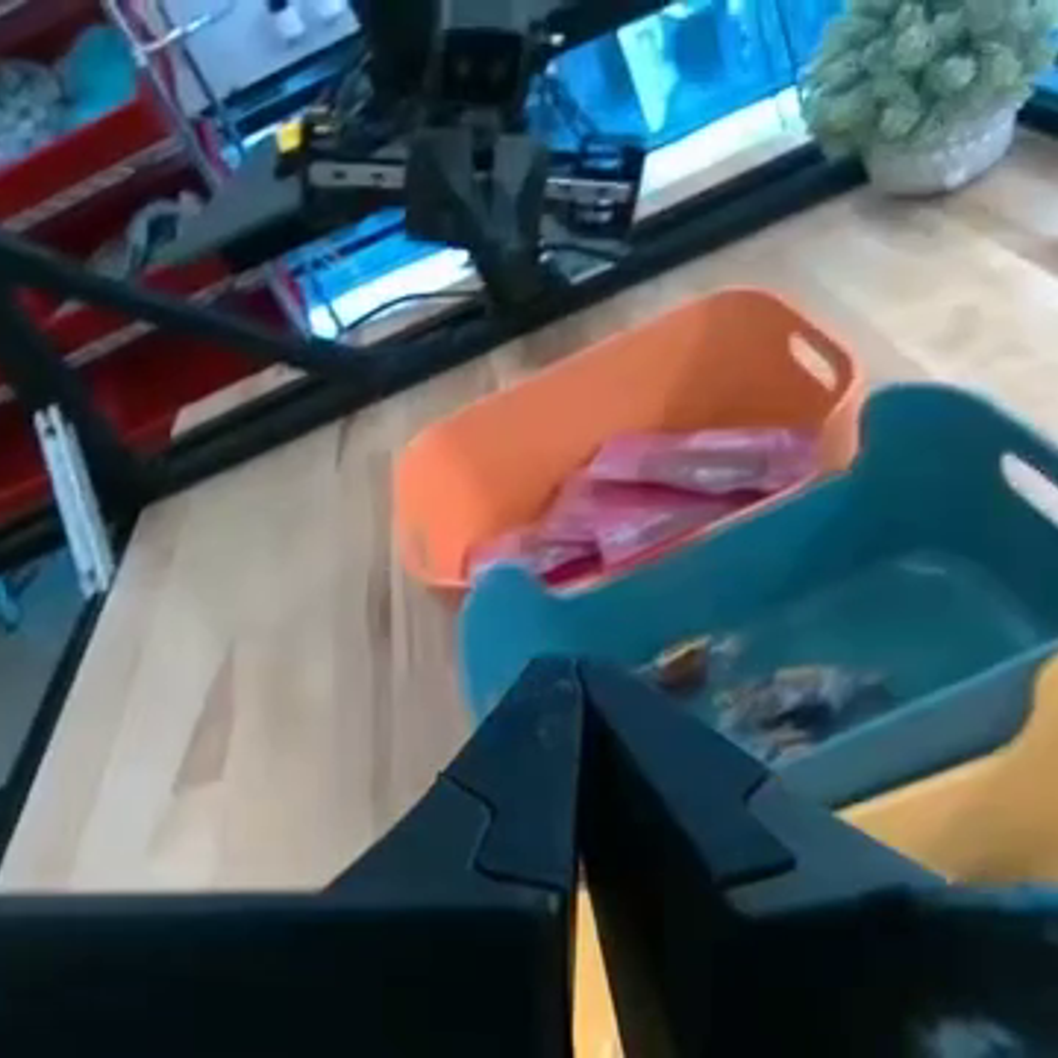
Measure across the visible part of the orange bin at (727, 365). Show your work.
Physical span ≈ 22.3 cm
Edge pixels: (395, 501), (852, 358)
Span in the image = √((852 - 395)² + (501 - 358)²) = 479 px
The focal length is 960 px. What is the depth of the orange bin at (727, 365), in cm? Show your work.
Distance = focal length × physical span / span in the image = 960 × 22.3 / 479 = 44.7 cm
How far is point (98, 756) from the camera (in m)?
0.53
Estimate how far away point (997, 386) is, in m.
0.46
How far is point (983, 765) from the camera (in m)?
0.25
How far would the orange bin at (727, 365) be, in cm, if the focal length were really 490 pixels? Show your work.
Distance = focal length × physical span / span in the image = 490 × 22.3 / 479 = 22.8 cm
